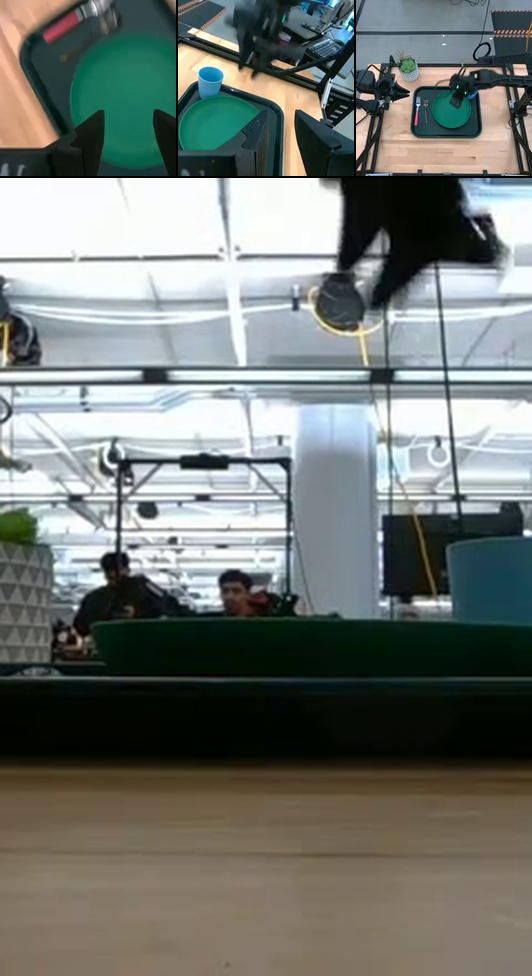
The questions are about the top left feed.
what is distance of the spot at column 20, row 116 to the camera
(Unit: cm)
40 centimeters.
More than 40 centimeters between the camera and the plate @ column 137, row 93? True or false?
False.
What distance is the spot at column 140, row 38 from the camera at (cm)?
33 centimeters.
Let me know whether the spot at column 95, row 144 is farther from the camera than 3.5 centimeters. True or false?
True.
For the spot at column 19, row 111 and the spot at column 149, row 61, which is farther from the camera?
The spot at column 19, row 111.
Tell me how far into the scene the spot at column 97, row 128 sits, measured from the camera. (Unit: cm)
8 centimeters.
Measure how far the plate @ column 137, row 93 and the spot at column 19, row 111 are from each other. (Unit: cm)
28 centimeters.
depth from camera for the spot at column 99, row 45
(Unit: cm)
35 centimeters.
